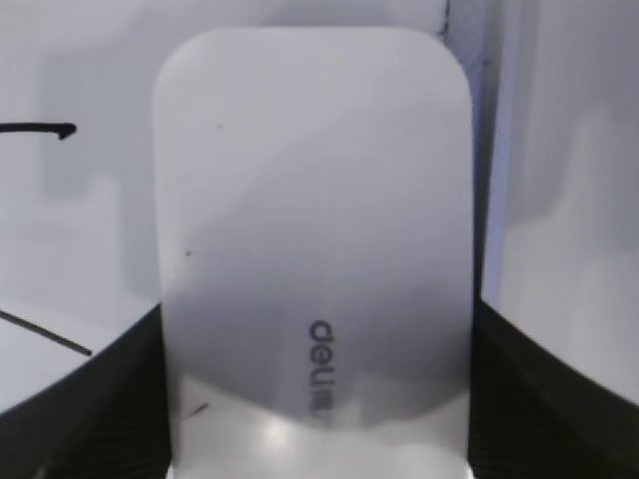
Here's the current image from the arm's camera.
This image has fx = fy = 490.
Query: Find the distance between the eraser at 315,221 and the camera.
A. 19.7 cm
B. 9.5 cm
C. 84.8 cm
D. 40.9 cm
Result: B. 9.5 cm
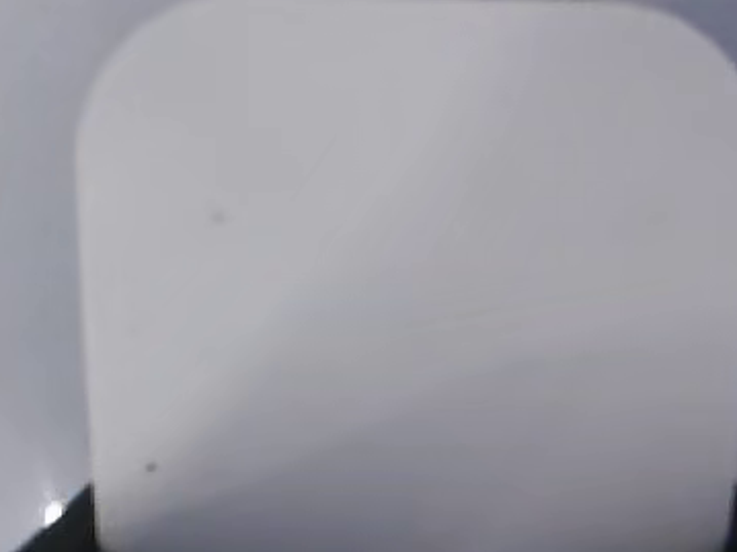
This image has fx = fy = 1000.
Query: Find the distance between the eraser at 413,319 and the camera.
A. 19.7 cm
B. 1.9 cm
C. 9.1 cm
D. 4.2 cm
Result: C. 9.1 cm
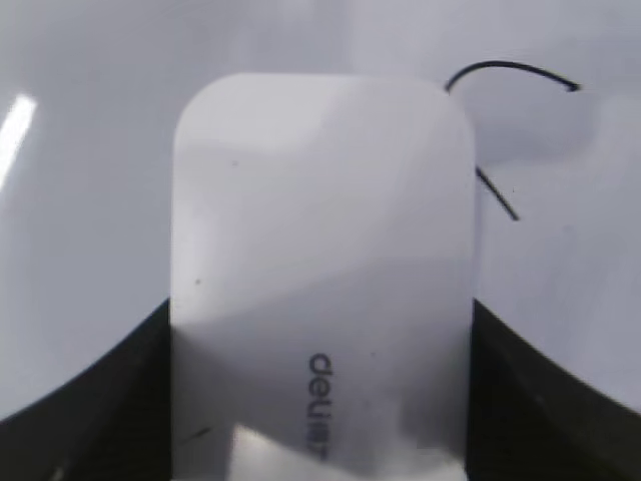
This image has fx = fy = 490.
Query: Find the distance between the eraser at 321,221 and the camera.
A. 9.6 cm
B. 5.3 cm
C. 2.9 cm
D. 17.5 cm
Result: A. 9.6 cm
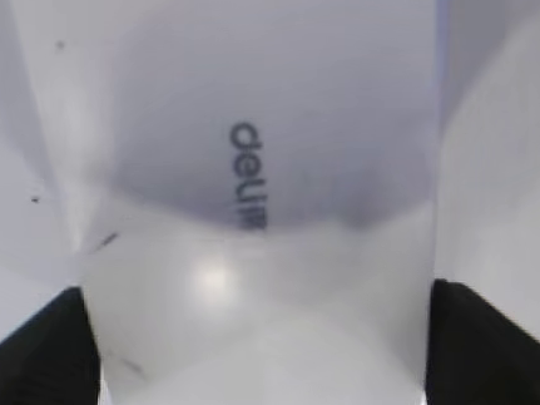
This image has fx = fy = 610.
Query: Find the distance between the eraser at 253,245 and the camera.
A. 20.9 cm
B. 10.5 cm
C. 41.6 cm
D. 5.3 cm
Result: B. 10.5 cm
